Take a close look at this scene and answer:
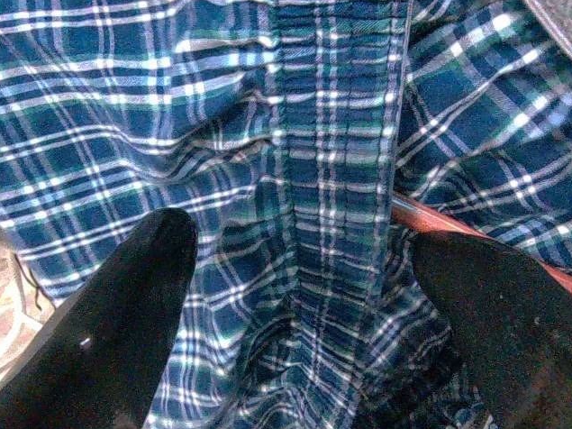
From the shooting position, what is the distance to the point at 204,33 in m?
0.097

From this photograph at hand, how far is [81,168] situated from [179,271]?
0.077 m

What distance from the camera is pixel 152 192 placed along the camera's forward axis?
124mm

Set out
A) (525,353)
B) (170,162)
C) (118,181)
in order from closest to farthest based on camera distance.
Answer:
(525,353) < (170,162) < (118,181)

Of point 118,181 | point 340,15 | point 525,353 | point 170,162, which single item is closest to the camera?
point 525,353

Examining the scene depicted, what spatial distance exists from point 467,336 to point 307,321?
6.3 cm

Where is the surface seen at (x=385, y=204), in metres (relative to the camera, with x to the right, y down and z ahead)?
(0.029, -0.003, 0.104)

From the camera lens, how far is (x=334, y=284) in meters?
0.118

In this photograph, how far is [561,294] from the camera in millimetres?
63

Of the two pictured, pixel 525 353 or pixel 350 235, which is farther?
pixel 350 235

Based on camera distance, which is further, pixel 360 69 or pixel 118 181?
pixel 118 181

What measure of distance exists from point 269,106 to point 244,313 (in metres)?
0.069

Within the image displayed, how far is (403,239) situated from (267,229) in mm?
42

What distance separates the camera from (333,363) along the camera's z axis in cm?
12.5

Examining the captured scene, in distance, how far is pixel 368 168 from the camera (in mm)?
102

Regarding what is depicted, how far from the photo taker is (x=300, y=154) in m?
0.105

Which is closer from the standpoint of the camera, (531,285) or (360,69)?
(531,285)

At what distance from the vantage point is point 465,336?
7.5 cm

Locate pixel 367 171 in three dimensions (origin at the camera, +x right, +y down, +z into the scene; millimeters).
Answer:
(23, -12, 102)

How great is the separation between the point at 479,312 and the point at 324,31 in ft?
0.245

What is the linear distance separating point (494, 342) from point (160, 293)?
0.212ft

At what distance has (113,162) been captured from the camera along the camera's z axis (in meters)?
0.132

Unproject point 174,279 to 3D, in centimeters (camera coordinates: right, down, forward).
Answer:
(-2.4, 1.4, 7.9)
